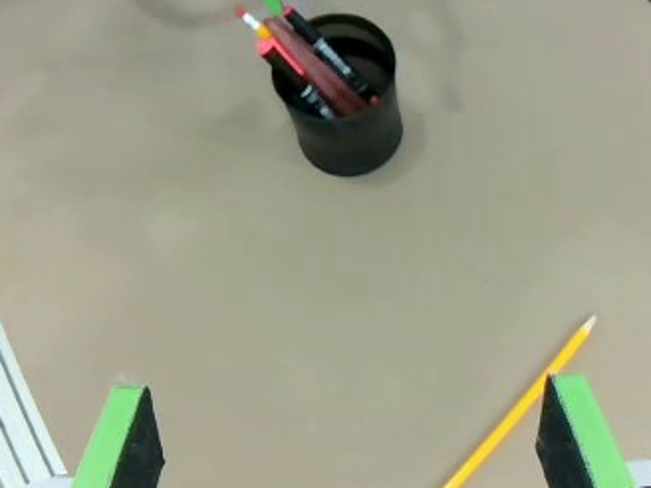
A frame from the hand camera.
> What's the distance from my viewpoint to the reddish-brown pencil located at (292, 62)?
~464 millimetres
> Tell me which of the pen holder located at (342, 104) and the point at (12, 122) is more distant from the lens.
the point at (12, 122)
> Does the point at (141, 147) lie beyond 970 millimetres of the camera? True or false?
false
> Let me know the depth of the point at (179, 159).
~569 millimetres
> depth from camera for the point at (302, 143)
~522 millimetres
